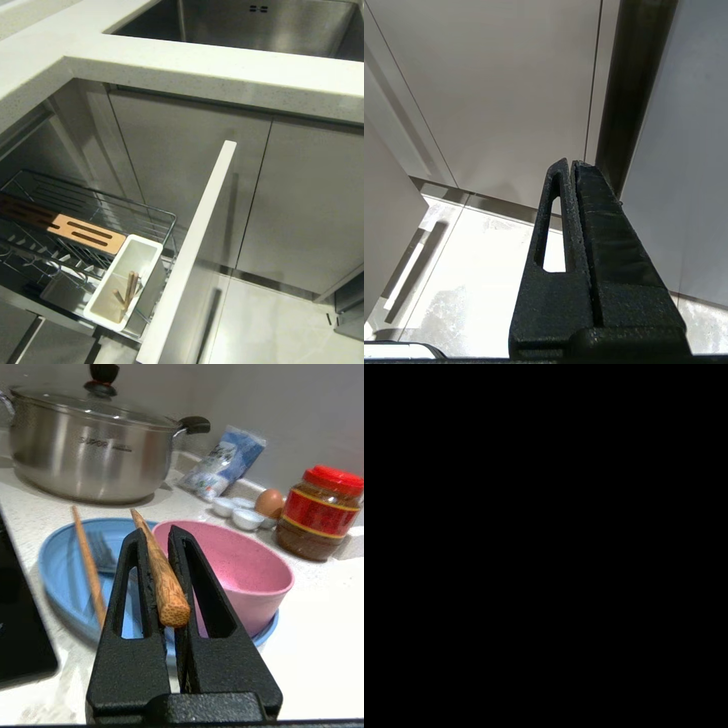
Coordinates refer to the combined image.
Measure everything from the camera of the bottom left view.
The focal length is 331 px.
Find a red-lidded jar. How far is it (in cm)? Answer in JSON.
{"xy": [320, 512], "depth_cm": 40.8}
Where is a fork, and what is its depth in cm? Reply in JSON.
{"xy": [102, 551], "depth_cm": 32.3}
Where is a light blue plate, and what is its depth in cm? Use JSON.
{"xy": [64, 565], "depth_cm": 27.9}
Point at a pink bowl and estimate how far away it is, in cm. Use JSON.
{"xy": [241, 565], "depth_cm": 29.1}
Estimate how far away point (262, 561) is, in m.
0.28
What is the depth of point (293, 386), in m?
0.54
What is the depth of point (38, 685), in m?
0.18
